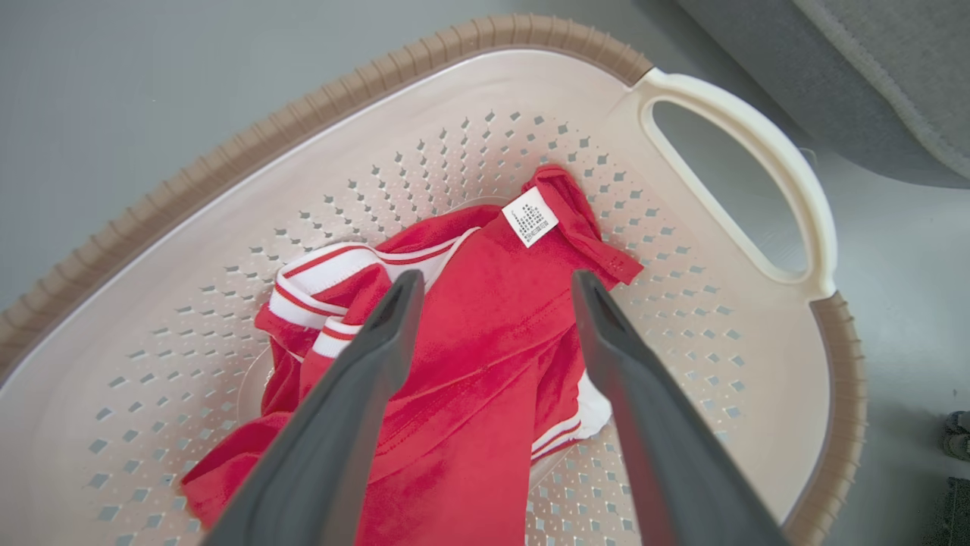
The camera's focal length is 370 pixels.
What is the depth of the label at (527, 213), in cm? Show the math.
Actual span ≈ 2.2 cm
Edge pixels: (517, 198), (543, 235)
Span in pixels = √((543 − 517)² + (235 − 198)²) = 45 px
Distance from the camera = focal length × actual span ÷ span in pixels = 370 × 2.2 ÷ 45 = 18.1 cm
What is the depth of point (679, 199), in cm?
16.3
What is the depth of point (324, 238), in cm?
17.7
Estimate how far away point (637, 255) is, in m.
0.199
